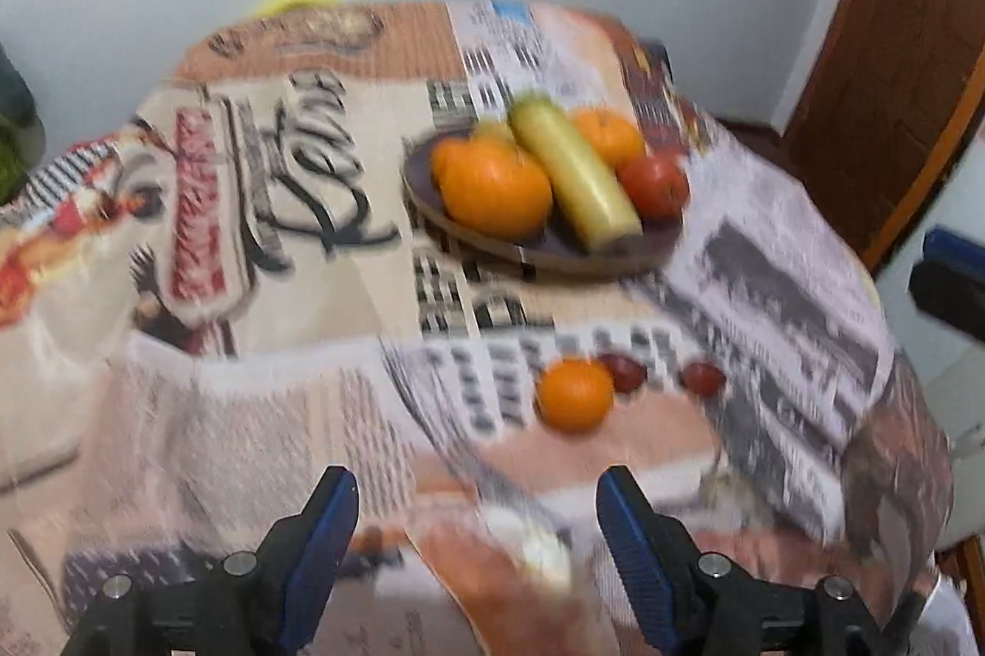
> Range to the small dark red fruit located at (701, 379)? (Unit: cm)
20.9 cm
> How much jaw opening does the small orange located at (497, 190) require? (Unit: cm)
6.1 cm
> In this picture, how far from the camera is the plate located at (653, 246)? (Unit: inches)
10.2 in
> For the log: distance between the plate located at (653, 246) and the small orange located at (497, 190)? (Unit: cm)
10.4 cm
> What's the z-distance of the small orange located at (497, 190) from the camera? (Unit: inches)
8.9 in
